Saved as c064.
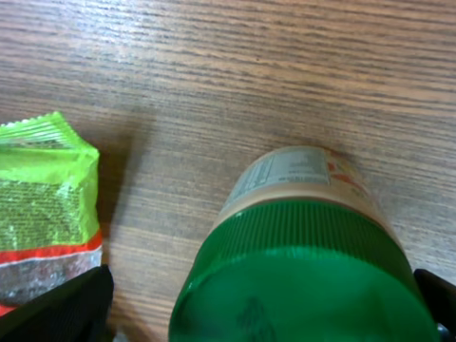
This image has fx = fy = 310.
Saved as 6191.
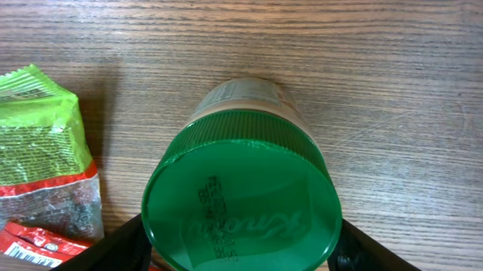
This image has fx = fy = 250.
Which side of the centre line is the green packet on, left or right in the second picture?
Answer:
Left
